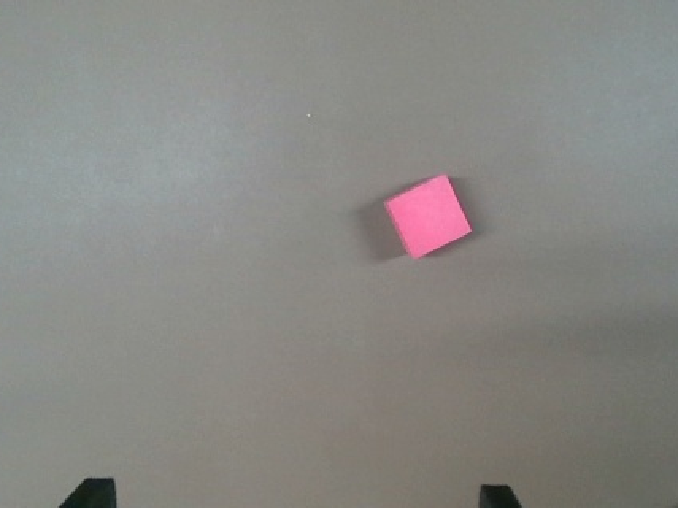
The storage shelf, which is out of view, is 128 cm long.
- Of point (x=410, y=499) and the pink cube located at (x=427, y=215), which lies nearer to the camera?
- the pink cube located at (x=427, y=215)
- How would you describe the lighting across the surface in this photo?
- Soft and slightly uneven
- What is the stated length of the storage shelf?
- The storage shelf is stated to be 128 cm long.
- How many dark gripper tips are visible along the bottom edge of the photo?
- Two dark gripper tips are visible along the bottom edge.
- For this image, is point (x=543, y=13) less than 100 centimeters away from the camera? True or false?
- true
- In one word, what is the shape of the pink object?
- Cube
